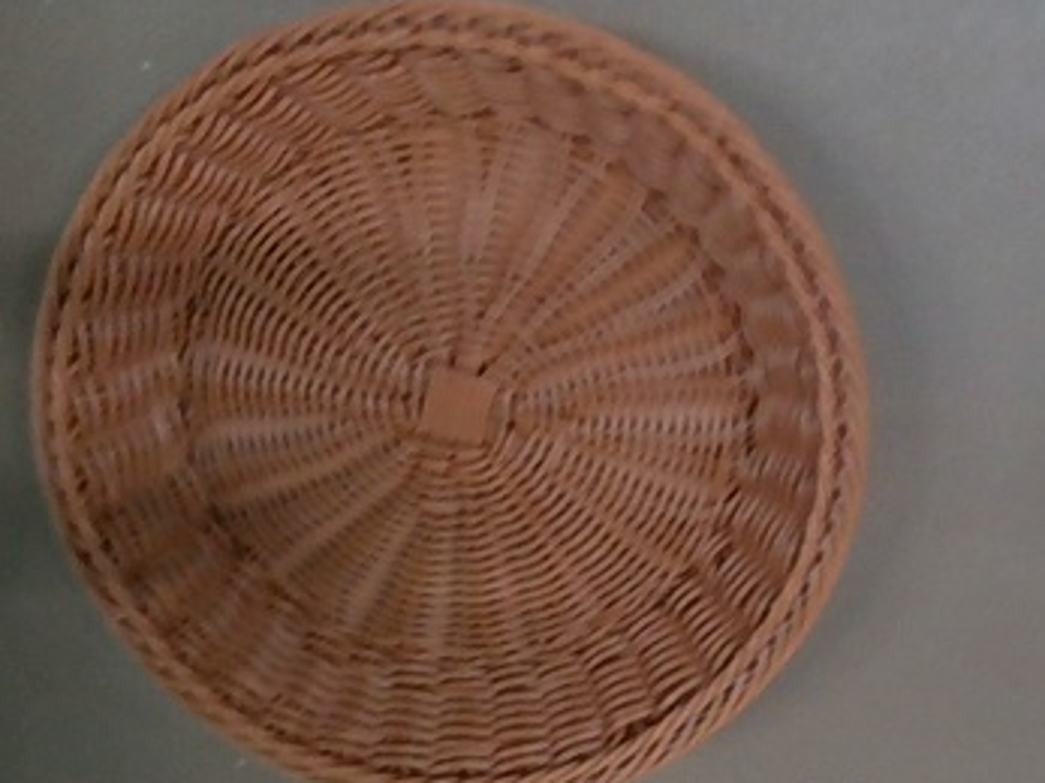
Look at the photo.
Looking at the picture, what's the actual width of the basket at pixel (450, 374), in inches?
11.5
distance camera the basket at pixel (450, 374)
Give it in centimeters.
44.9
